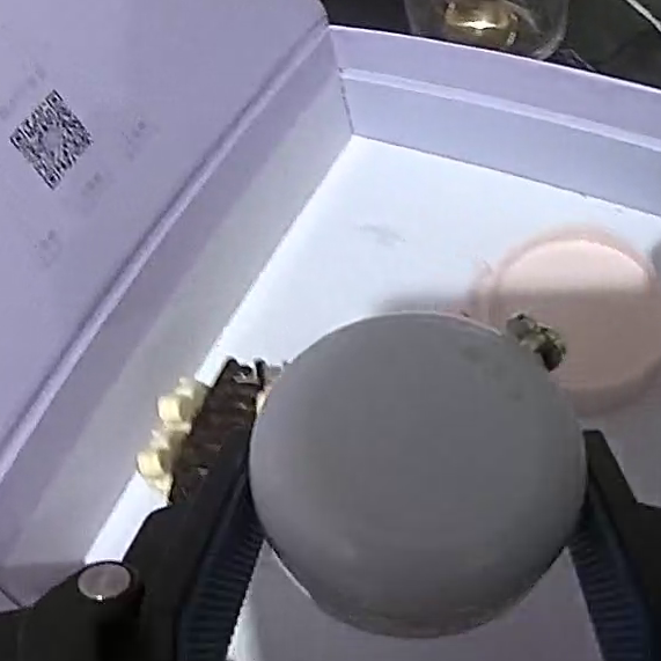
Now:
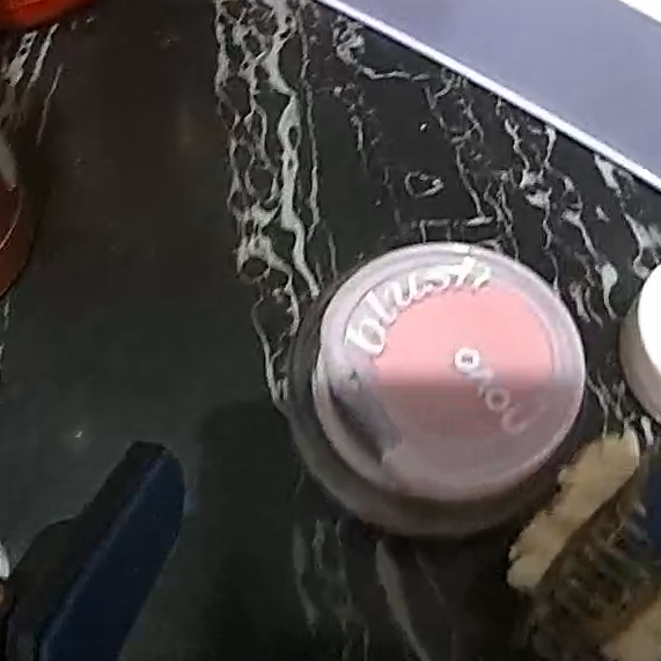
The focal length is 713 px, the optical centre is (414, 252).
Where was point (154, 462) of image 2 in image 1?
on the gripper
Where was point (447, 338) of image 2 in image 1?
out of view
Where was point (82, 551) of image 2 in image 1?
on the gripper
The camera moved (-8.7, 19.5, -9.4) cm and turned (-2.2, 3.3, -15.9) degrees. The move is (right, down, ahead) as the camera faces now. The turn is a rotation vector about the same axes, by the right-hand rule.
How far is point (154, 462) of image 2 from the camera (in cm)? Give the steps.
Same point in image 1: it moves with the camera, so can't triangulate
Depth: about 10.5 cm
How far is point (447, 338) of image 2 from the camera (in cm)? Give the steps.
Same point in image 1: out of view, so can't triangulate
Depth: about 14.5 cm
